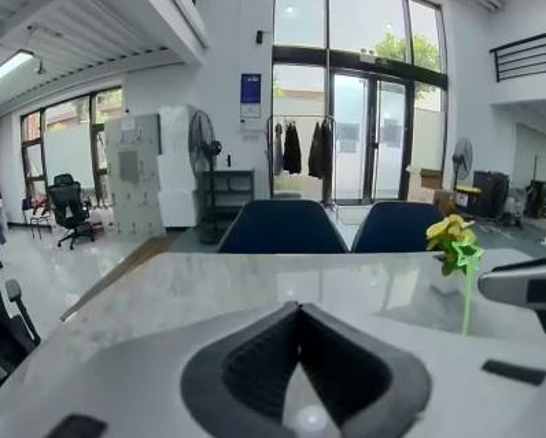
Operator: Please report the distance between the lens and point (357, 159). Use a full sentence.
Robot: The depth of point (357, 159) is 3.42 meters.
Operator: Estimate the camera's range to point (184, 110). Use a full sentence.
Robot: Seen from the camera, point (184, 110) lies at a depth of 2.55 meters.
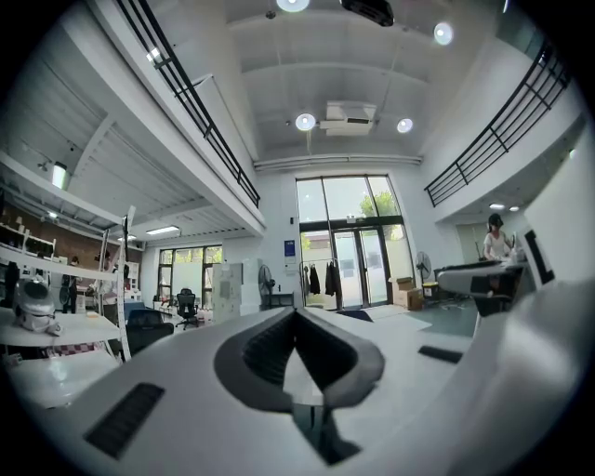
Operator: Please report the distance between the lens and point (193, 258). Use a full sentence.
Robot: The depth of point (193, 258) is 4.34 meters.
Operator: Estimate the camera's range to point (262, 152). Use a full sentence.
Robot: Seen from the camera, point (262, 152) lies at a depth of 4.54 meters.
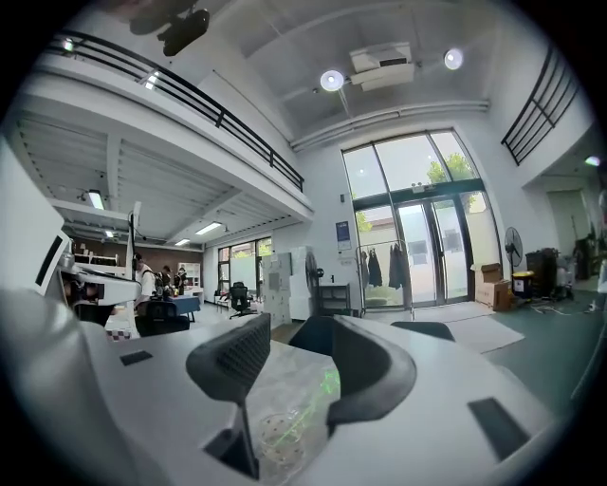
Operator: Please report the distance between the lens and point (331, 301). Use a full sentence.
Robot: The depth of point (331, 301) is 3.00 meters.
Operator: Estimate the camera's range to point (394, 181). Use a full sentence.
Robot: Seen from the camera, point (394, 181) lies at a depth of 3.05 meters.
